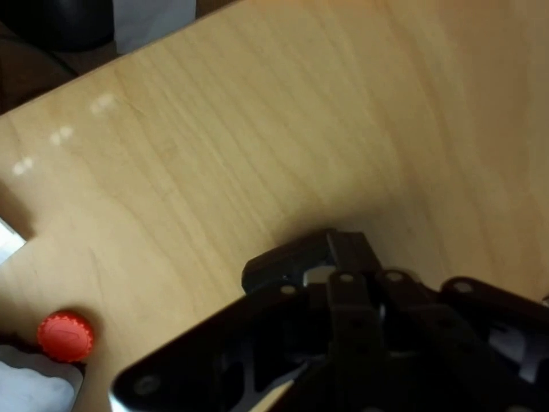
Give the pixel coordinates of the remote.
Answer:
(279, 263)

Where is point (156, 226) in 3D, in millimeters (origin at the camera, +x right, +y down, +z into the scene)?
(-63, 11, 223)

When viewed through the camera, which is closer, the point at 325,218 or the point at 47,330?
the point at 325,218

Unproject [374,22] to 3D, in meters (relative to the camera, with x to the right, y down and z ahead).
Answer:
(0.045, -0.082, 0.189)

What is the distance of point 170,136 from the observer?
20.8cm

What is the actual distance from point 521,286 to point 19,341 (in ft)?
0.95

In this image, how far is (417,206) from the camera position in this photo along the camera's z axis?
21.5cm

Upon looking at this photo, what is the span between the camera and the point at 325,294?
12.7 cm

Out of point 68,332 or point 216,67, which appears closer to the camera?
point 216,67

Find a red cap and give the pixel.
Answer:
(66, 336)

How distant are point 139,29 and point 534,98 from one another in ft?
2.68

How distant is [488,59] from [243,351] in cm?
17.3

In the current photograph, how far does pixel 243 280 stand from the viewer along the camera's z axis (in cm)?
20.3

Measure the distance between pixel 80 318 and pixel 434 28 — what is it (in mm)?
238

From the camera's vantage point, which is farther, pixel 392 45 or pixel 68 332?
pixel 68 332

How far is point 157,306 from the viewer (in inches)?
9.40

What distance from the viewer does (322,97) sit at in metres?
0.20

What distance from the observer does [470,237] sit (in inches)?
8.66

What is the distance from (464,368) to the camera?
82mm
